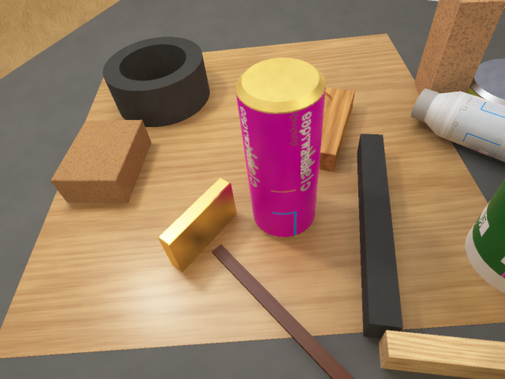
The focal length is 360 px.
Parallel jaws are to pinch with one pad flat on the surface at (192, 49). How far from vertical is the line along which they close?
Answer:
0°
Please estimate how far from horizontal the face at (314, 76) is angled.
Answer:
2°
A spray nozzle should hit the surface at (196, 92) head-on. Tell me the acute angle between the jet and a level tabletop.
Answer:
0°
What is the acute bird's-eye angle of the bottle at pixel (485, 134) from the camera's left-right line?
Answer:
41°
